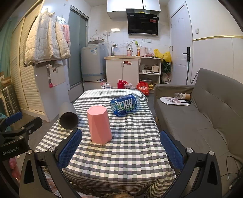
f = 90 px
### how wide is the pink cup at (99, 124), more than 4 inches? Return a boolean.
false

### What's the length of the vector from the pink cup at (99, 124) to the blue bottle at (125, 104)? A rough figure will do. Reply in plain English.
In the real scene, the pink cup at (99, 124) and the blue bottle at (125, 104) are separated by 6 inches, point to point.

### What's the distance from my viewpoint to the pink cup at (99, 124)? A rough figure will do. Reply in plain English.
The pink cup at (99, 124) appears at a camera distance of 9 inches.

